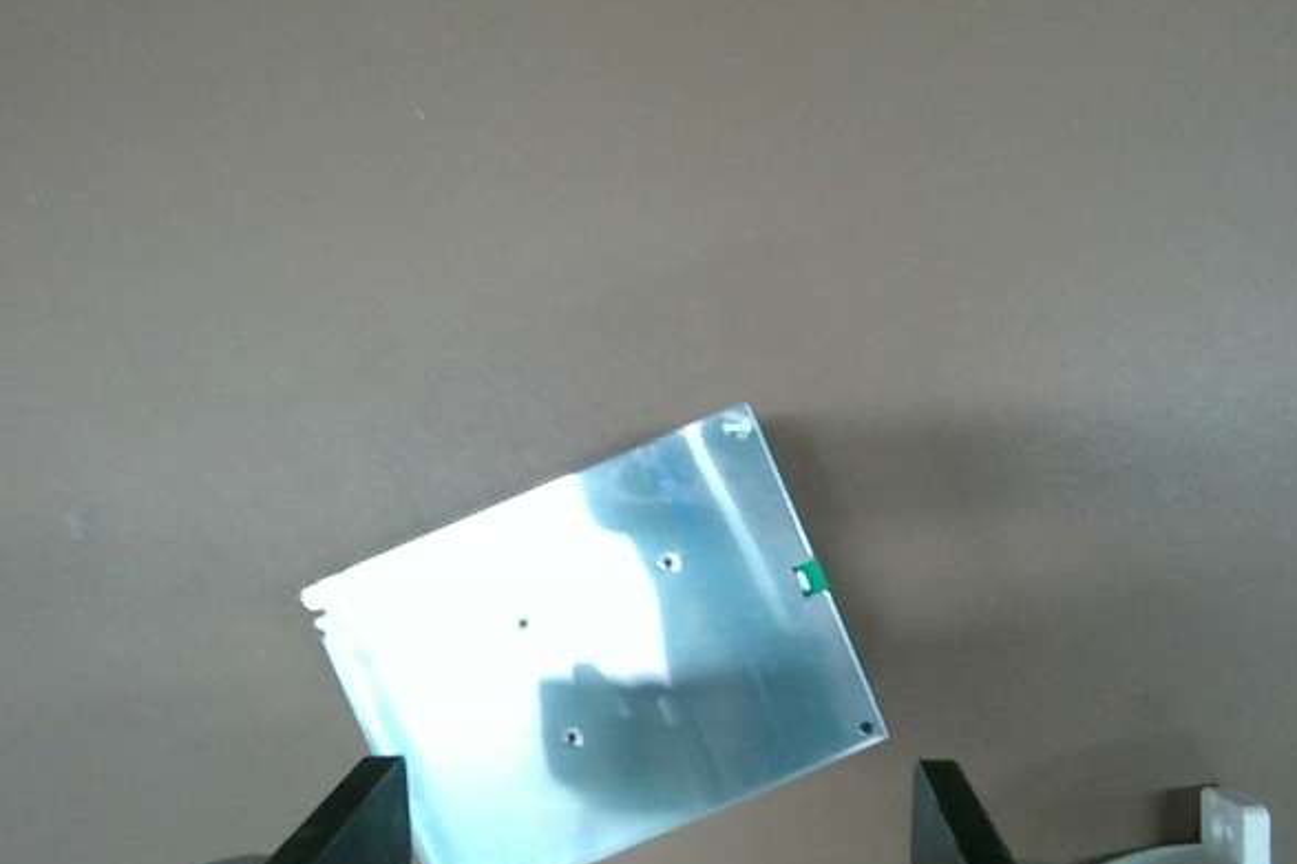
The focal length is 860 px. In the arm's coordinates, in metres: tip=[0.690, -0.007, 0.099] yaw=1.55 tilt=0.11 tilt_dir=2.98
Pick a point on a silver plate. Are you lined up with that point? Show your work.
Silver plate: at (597, 664)
Where the gripper would land: (672, 720)
Error right in the image: about -0.020 m
Error up in the image: about 0.016 m
Image right, in the arm's axes = (cos(yaw), sin(yaw)) = (cos(1.55), sin(1.55)) = (0.021, 1.000)
Image up, in the arm's axes = (-sin(yaw), cos(yaw)) = (-1.000, 0.021)
Move = error right * image right + error up * image up = -0.020 * (0.021, 1.000) + 0.016 * (-1.000, 0.021) = (-0.016, -0.020) m
Goal = tip + move = (0.690, -0.007) + (-0.016, -0.020) = (0.674, -0.027) m
Length of the move = sqrt((-0.016)^2 + (-0.020)^2) = 0.026 m
Lined up (within 0.02 m)? 0.026 >= 0.02, so no
